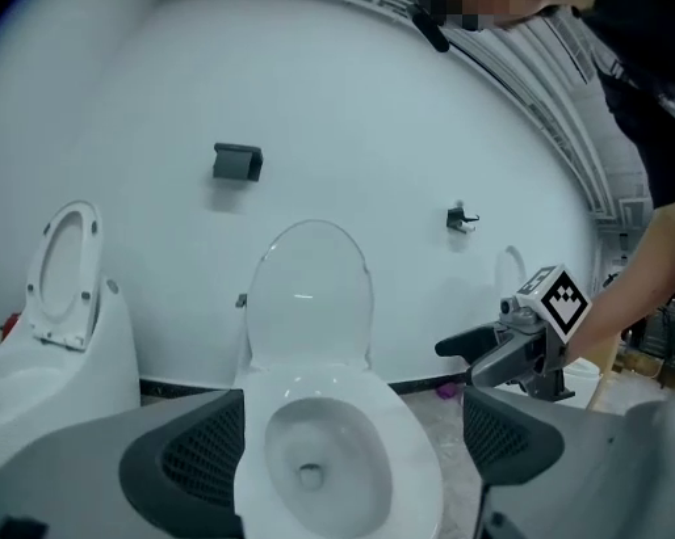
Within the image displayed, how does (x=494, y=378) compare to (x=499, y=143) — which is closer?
(x=494, y=378)

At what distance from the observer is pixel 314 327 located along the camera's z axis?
53.2 centimetres

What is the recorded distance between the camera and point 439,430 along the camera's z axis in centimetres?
68.5

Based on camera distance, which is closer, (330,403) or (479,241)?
(330,403)

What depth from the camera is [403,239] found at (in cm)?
94.9

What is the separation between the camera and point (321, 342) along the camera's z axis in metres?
0.524

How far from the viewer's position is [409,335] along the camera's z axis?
98.4 cm

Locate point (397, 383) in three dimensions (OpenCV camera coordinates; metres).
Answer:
(0.333, 0.646, 0.973)

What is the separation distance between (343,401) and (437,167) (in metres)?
1.209

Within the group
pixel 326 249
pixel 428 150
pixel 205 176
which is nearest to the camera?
pixel 326 249

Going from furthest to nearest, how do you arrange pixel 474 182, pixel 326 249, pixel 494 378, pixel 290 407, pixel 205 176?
pixel 474 182
pixel 205 176
pixel 326 249
pixel 290 407
pixel 494 378

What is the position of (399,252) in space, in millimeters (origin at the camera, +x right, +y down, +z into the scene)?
(306, -88, 946)

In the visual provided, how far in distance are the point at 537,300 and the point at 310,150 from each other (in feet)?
3.055

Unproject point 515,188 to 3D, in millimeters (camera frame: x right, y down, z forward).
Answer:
(1412, -708, 1205)

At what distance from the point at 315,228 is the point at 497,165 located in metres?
1.504

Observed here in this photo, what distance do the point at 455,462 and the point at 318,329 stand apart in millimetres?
793

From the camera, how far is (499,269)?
870mm

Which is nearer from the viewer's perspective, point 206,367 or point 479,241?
point 206,367

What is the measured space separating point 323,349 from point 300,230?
13.66 inches

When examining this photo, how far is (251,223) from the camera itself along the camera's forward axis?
0.774m

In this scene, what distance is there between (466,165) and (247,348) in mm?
1490

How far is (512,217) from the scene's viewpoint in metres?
1.199

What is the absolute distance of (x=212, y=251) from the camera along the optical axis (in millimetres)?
739
